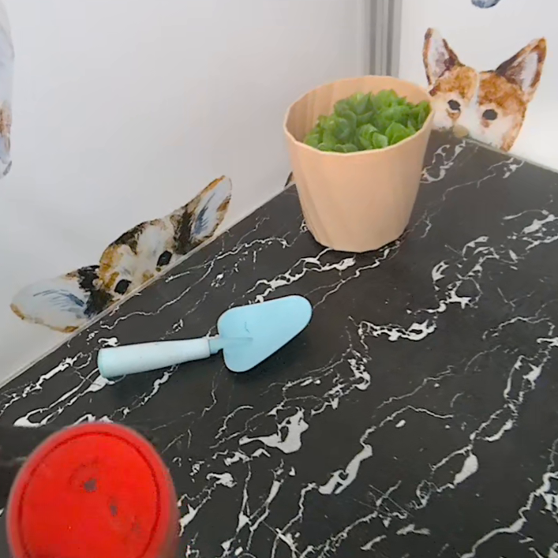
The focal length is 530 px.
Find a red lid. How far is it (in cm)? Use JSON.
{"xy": [92, 522], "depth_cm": 9.7}
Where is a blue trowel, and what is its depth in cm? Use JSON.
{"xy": [256, 328], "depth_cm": 48.8}
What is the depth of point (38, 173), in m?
0.50
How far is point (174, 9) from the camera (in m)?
0.50
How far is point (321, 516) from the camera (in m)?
0.38
